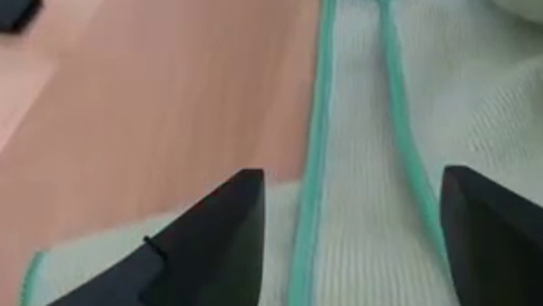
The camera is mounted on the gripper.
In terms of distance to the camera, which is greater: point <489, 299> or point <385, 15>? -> point <385, 15>
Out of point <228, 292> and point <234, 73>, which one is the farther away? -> point <234, 73>
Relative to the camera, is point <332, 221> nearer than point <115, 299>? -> No
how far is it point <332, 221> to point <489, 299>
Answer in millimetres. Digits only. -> 120
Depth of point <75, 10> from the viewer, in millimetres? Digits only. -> 276
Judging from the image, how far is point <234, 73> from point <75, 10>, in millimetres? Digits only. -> 88
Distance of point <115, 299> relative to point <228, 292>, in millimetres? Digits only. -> 18
